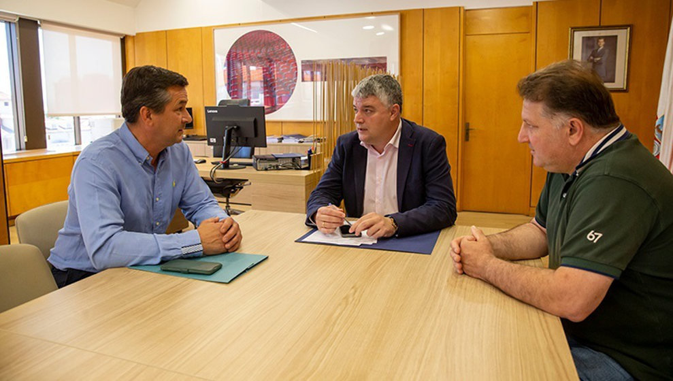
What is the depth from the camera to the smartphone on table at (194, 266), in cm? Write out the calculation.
Opposite edges: (161, 265), (221, 268)
Real span across the line of sight ≈ 19.2 cm
Apparent span = √((221 - 161)² + (268 - 265)²) = 60 px
Focal length ≈ 480 px
Distance = focal length · real span / apparent span = 480 · 19.2 / 60 = 153.6 cm
